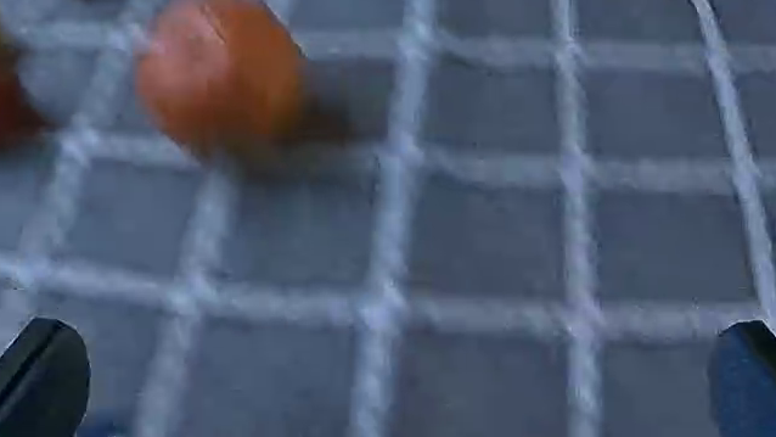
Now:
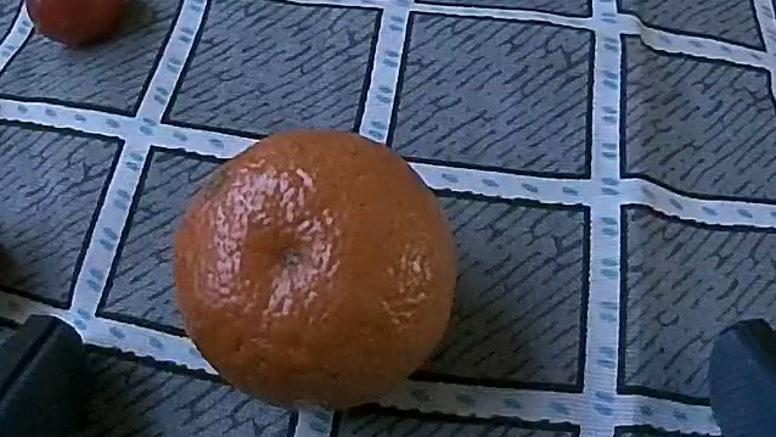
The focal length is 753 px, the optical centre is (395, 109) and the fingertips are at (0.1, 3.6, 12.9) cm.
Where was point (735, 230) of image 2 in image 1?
[511, 68]
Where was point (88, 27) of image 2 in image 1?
out of view
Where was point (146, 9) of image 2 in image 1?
out of view
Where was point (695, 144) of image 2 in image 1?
[487, 23]
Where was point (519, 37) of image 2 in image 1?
out of view
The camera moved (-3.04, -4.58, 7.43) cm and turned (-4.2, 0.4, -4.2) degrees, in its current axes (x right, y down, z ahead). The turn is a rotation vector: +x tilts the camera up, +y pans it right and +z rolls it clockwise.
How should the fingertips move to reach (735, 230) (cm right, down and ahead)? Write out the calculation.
In image 1: (511, 68)
Lens distortion: too large to triangulate
Depth: about 12.5 cm
Right of the camera: about 6.1 cm
Down from the camera: about 2.2 cm
Offset = (right, down, depth) - fingertips = (6.1, 2.2, 12.5) - (0.1, 3.6, 12.9) = (6.0, -1.4, -0.4) cm
If I closed now, would that point be between the fingertips? no
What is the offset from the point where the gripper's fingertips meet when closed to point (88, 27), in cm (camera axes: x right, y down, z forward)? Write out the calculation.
In image 1: out of view, so can't triangulate
Depth: about 14.6 cm
Right of the camera: about -6.4 cm
Down from the camera: about -1.7 cm
Offset = (right, down, depth) - fingertips = (-6.4, -1.7, 14.6) - (0.1, 3.6, 12.9) = (-6.5, -5.3, 1.7) cm
If I closed now, would that point be between the fingertips? no
